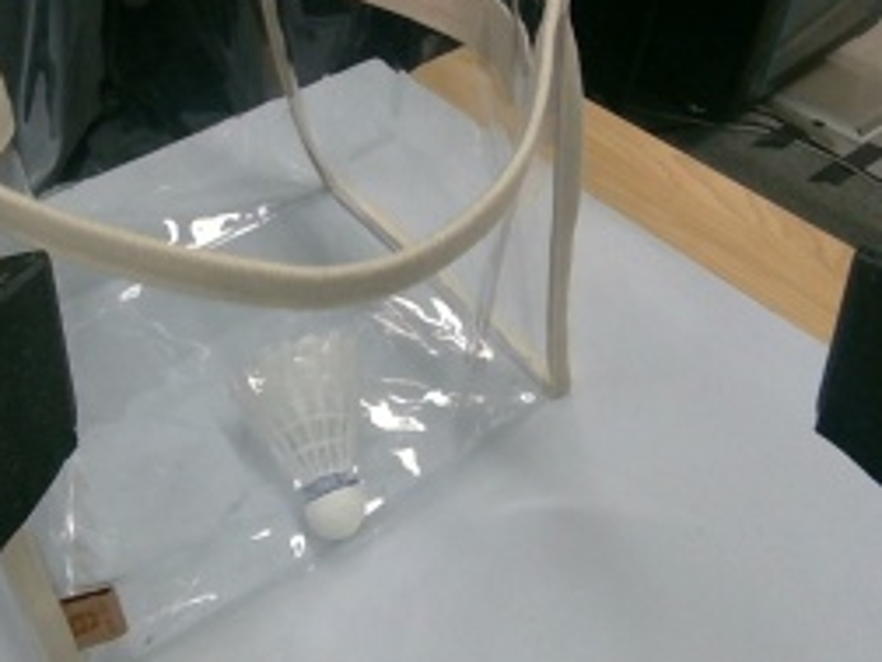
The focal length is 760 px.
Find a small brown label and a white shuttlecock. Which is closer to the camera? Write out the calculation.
Small brown label: pixel (96, 614), depth ≈ 26.0 cm
White shuttlecock: pixel (302, 394), depth ≈ 37.4 cm
Comparison: 26.0 < 37.4
Closer to the camera: small brown label
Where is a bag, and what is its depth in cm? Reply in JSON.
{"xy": [236, 99], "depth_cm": 51.7}
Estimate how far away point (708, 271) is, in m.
0.419
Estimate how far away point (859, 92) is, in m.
1.780
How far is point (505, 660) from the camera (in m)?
0.286
